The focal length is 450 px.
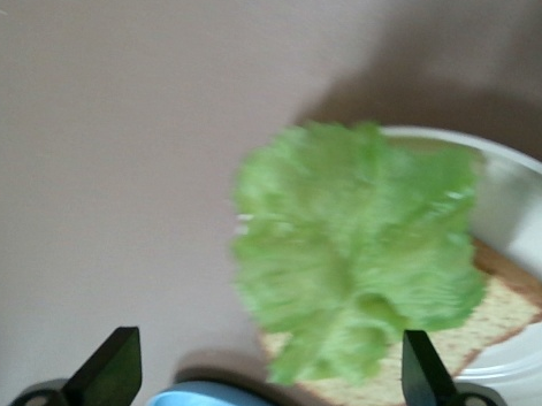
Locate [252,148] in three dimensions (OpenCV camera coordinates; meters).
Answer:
(-0.010, -0.030, 0.248)

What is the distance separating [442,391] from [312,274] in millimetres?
88

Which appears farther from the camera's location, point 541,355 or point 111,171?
point 111,171

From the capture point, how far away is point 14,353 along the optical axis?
24.71 inches

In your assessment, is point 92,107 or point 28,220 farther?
point 28,220

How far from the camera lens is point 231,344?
378 millimetres

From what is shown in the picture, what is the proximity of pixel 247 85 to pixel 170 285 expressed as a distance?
0.199 m

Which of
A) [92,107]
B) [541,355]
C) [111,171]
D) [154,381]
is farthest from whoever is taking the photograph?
[154,381]

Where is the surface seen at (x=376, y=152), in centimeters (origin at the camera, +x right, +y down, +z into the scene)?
(4.3, -2.1, 17.9)

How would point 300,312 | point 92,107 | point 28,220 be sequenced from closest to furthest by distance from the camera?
point 300,312 < point 92,107 < point 28,220

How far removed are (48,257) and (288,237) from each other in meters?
0.306

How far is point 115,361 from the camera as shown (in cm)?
13.6

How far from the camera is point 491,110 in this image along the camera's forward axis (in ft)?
0.589

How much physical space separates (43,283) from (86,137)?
0.226m

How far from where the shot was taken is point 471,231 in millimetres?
207

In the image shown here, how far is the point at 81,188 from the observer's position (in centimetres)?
34.0

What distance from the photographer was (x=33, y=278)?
466mm

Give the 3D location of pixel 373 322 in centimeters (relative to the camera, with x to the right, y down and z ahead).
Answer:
(4.3, 5.0, 18.6)

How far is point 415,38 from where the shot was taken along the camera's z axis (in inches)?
6.94

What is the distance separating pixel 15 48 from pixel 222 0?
0.159m

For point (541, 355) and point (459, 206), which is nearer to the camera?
point (459, 206)

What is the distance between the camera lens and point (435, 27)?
17.0 cm

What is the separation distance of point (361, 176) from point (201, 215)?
144 mm
